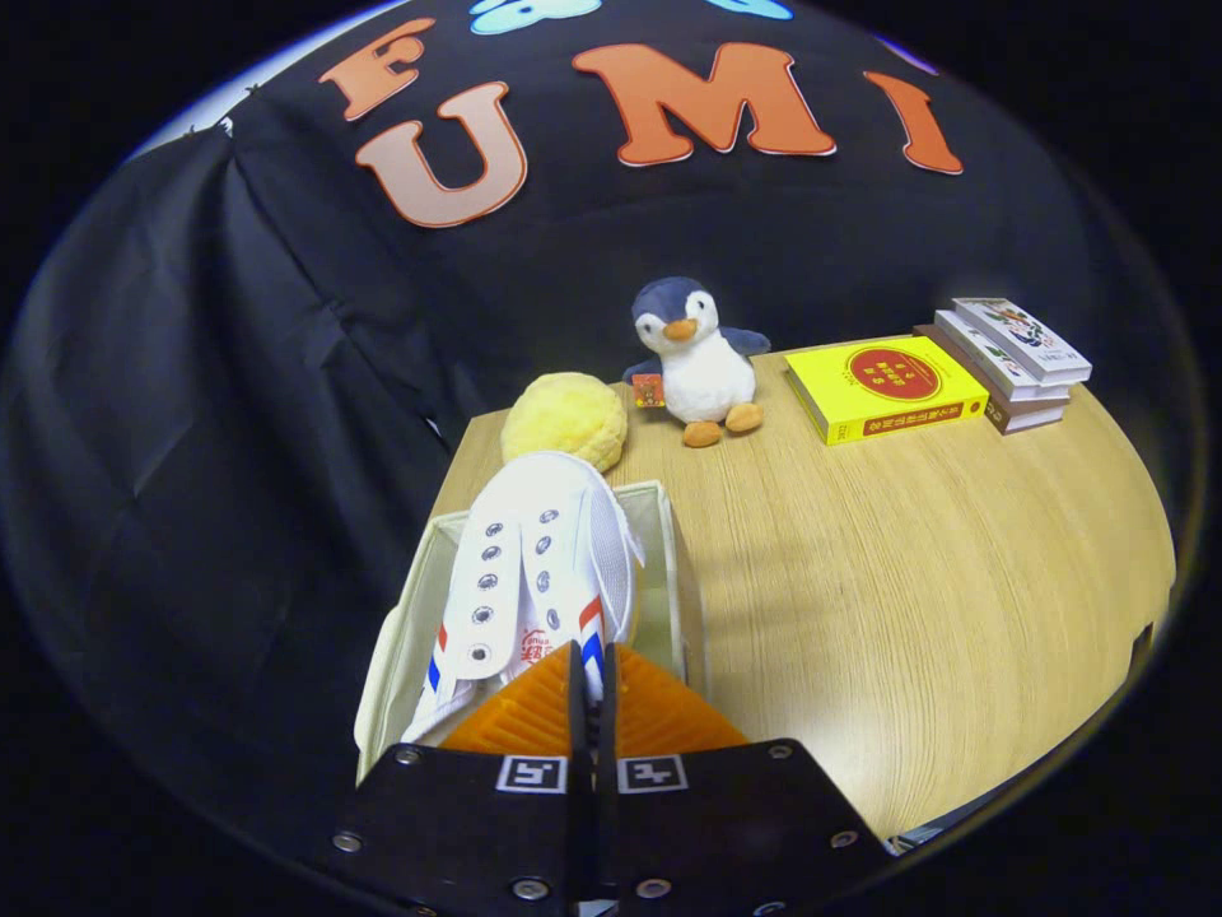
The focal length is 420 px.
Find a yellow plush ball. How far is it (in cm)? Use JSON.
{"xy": [567, 420], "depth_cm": 47.0}
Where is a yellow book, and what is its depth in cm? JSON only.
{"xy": [885, 389], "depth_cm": 43.0}
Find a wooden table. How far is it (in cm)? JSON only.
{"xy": [910, 599], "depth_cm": 28.2}
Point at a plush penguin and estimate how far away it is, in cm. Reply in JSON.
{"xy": [694, 363], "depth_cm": 46.6}
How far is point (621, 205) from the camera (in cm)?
54.3
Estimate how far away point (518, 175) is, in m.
0.514
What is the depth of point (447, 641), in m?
0.148
